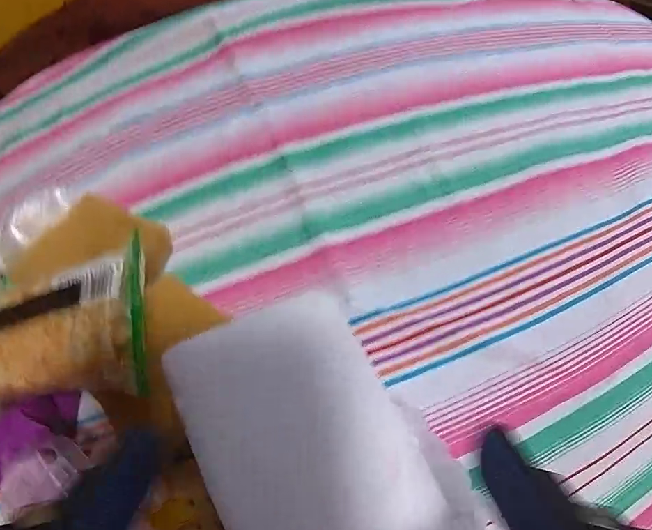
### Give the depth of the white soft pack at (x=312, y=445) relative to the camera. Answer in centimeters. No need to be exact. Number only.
11

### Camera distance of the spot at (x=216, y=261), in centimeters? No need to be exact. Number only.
21

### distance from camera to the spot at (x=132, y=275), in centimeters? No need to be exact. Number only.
14

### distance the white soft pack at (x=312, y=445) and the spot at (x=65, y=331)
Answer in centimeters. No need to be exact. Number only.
10

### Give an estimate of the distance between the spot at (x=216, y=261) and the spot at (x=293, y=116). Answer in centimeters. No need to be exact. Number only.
10

